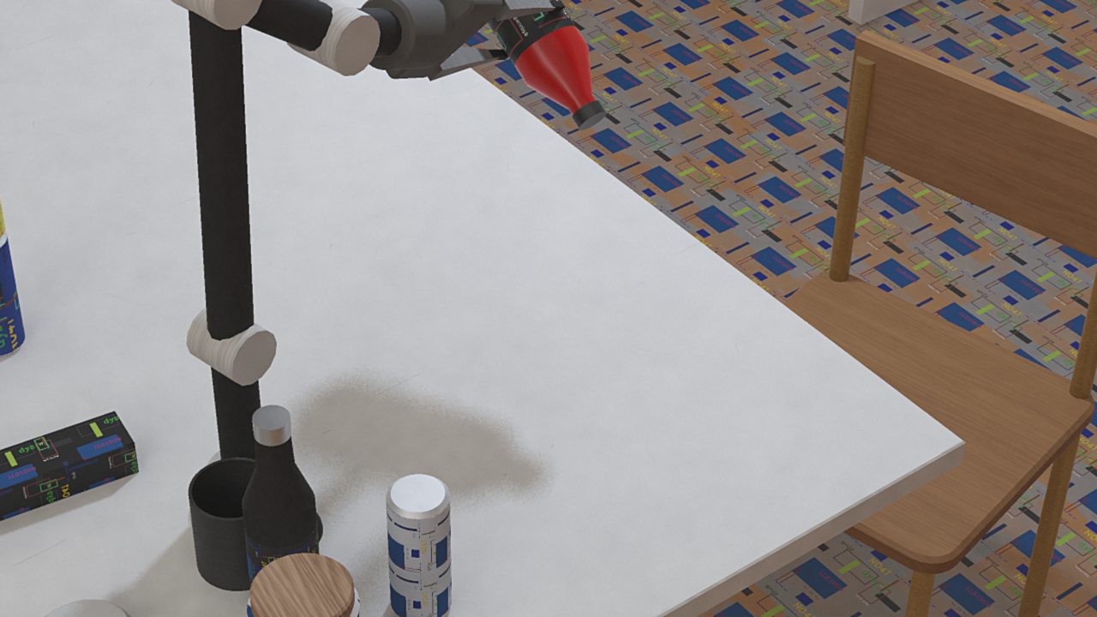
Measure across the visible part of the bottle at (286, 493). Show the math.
Real span ≈ 5.6 cm
Opposite edges: (242, 497), (312, 491)
Span in the image = √((312 - 242)² + (497 - 491)²) = 70 px
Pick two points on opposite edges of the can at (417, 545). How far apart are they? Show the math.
Real span ≈ 5.1 cm
Opposite edges: (388, 547), (450, 544)
Span in the image = √((450 - 388)² + (547 - 544)²) = 62 px
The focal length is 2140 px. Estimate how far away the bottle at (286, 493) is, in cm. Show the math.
Distance from the camera = focal length · real span / span in the image = 2140 · 5.6 / 70 = 171.2 cm
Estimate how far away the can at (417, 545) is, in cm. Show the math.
Distance from the camera = focal length · real span / span in the image = 2140 · 5.1 / 62 = 176.0 cm
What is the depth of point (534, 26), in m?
1.966
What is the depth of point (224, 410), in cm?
186.9
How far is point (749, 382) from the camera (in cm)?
208.9
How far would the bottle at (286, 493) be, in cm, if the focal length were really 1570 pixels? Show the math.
Distance from the camera = focal length · real span / span in the image = 1570 · 5.6 / 70 = 125.6 cm
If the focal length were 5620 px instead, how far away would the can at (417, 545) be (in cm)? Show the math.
Distance from the camera = focal length · real span / span in the image = 5620 · 5.1 / 62 = 462.3 cm
